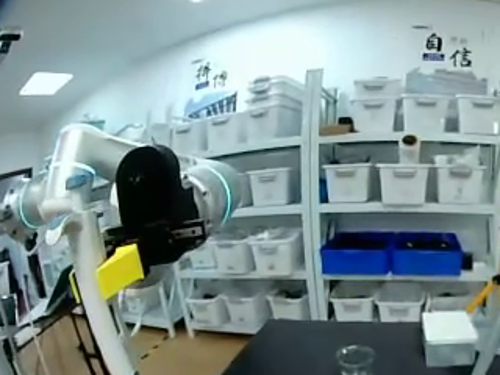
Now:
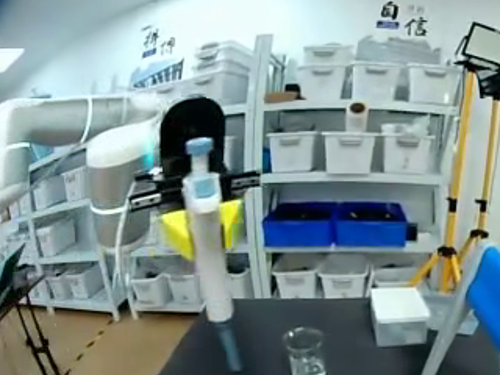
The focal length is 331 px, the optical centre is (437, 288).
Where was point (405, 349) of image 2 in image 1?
[453, 369]
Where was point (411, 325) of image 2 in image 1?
[460, 347]
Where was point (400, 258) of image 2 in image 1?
[456, 287]
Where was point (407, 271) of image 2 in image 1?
[462, 299]
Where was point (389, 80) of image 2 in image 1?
[439, 112]
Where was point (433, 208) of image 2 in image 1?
[488, 237]
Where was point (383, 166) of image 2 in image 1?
[437, 196]
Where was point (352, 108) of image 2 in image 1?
[404, 140]
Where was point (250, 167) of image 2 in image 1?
[307, 197]
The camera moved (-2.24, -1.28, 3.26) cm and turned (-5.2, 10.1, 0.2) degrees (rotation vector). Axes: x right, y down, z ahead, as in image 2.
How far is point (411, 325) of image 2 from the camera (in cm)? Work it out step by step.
Same point in image 1: (460, 347)
Lens distortion: small
Corrected for the turn = (460, 347) rotated by (5.2, -10.1, -0.2) degrees = (402, 317)
Parallax in x = 402 - 411 = -9 px, too small to triangulate
Depth by eye ~ 63.1 cm
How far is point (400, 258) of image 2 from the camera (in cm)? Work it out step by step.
Same point in image 1: (456, 287)
Lens distortion: small
Corrected for the turn = (456, 287) rotated by (5.2, -10.1, -0.2) degrees = (397, 257)
Parallax in x = 397 - 400 = -3 px, too small to triangulate
Depth by eye ~ 235.9 cm
